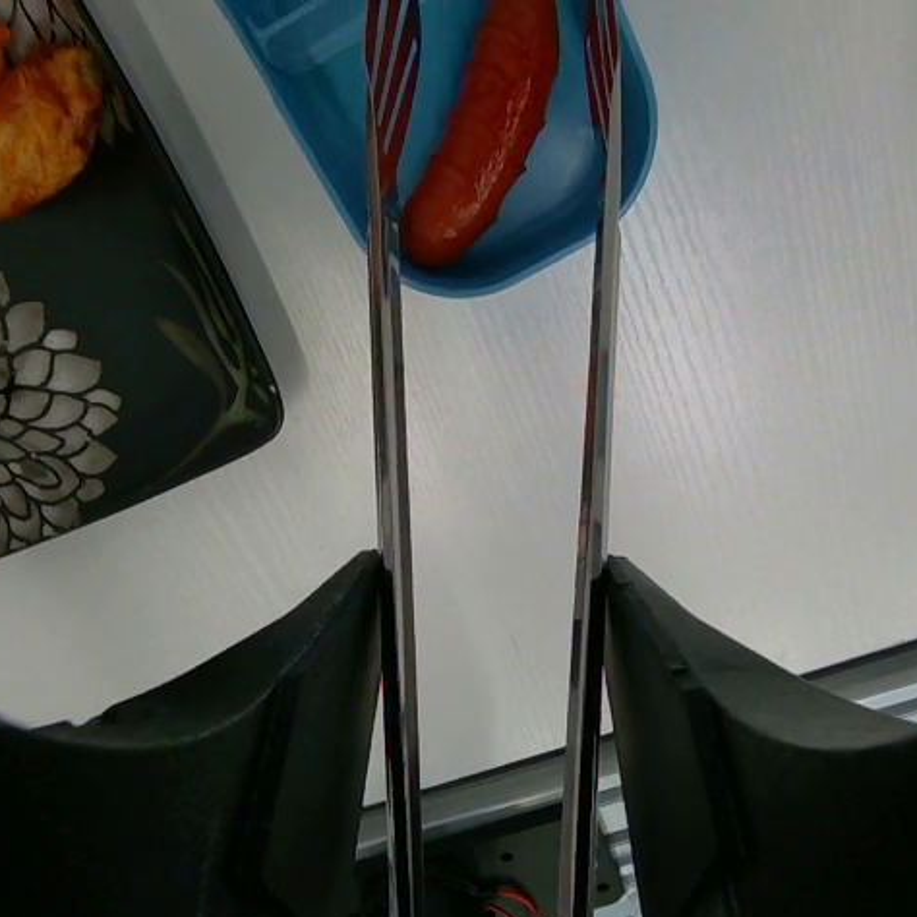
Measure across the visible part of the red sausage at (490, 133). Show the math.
Real size ≈ 2.7 cm
Endpoints: (452, 119), (531, 150)
Apparent size = √((531 − 452)² + (150 − 119)²) = 85 px
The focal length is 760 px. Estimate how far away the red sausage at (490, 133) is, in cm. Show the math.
Distance = focal length × real size ÷ apparent size = 760 × 2.7 ÷ 85 = 24.1 cm
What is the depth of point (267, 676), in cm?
8.4
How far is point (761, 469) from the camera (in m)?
0.318
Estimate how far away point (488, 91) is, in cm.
23.4
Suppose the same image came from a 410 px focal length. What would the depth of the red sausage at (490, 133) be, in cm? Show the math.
Distance = focal length × real size ÷ apparent size = 410 × 2.7 ÷ 85 = 13.0 cm
